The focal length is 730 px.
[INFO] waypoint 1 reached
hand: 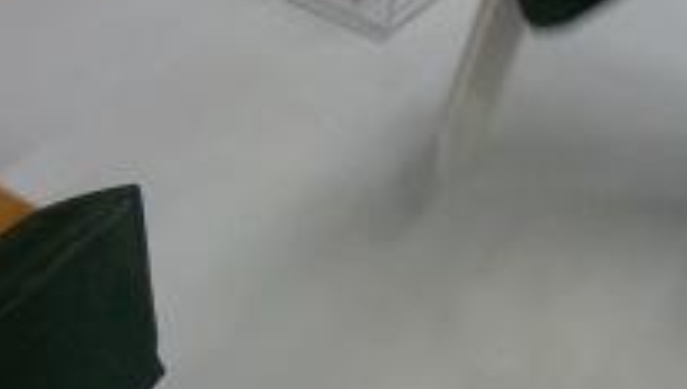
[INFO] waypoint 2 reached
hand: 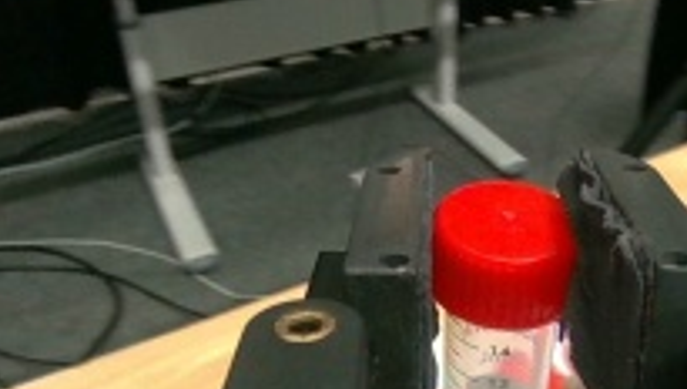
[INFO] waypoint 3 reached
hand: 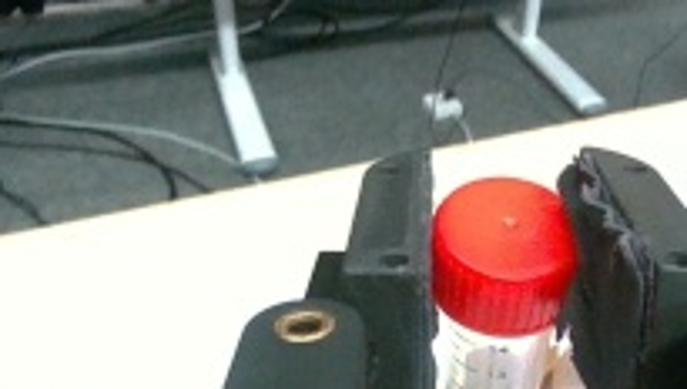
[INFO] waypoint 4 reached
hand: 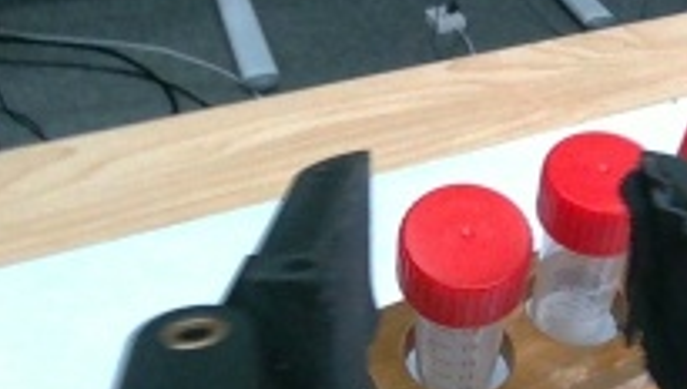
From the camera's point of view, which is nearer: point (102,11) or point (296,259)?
point (296,259)

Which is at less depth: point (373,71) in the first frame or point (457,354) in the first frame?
point (457,354) in the first frame

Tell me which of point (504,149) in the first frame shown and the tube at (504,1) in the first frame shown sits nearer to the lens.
the tube at (504,1) in the first frame shown

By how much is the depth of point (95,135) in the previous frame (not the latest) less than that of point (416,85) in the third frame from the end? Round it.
54 centimeters

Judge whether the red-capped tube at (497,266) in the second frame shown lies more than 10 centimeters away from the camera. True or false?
false

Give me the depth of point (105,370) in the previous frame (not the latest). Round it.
28 centimeters

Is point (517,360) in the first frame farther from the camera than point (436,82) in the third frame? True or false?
false

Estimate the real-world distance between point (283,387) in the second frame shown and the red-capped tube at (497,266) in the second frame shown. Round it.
3 centimeters

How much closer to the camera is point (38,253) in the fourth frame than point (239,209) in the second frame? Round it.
134 centimeters

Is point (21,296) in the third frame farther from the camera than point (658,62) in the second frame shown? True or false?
false

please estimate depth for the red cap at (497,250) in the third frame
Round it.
9 centimeters

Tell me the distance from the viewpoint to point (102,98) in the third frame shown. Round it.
166 centimeters

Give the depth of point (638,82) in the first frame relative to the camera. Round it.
41 centimeters

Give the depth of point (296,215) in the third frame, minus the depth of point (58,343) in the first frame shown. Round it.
30 centimeters

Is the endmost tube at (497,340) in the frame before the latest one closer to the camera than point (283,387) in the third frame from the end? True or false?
false

